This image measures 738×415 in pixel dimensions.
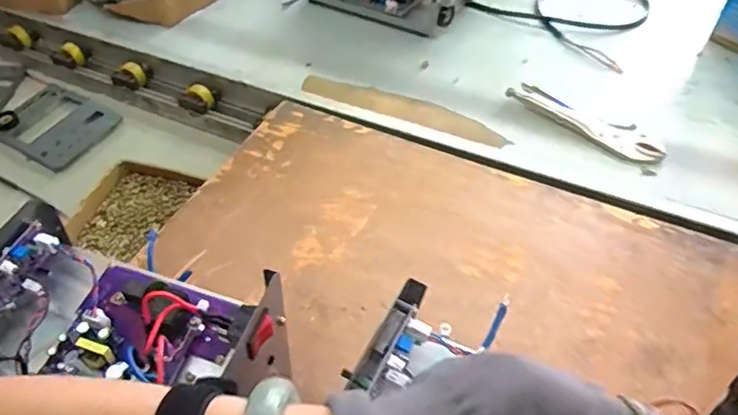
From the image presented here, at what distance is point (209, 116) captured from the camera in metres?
0.945

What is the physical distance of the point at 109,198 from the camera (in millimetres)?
808

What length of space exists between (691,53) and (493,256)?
598 mm

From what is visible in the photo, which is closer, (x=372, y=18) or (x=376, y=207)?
(x=376, y=207)

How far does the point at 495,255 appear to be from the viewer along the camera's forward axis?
0.702 meters

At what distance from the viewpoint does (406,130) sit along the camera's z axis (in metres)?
0.864

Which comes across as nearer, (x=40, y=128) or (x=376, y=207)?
(x=376, y=207)

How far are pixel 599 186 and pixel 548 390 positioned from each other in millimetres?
603

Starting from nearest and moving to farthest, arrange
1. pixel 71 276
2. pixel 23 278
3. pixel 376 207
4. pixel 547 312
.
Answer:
pixel 23 278 → pixel 71 276 → pixel 547 312 → pixel 376 207

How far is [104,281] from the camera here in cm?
47.0

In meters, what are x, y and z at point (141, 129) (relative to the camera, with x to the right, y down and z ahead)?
(-0.392, -0.133, 0.959)

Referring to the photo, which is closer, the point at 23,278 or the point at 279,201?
the point at 23,278

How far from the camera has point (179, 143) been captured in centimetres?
94.0

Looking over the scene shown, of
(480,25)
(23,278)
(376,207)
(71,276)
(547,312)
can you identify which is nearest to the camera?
(23,278)

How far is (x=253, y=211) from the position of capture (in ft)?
2.401

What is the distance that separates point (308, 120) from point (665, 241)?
0.487 meters

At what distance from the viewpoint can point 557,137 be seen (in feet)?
2.730

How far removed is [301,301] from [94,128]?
57.8 centimetres

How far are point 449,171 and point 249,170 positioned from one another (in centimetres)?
27.1

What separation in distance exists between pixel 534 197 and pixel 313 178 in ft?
0.928

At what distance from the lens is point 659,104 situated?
2.892 feet

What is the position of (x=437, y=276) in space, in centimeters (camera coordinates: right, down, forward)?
(7.7, 8.1, 68.6)

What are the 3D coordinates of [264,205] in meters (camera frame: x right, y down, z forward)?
(-0.136, -0.002, 0.739)
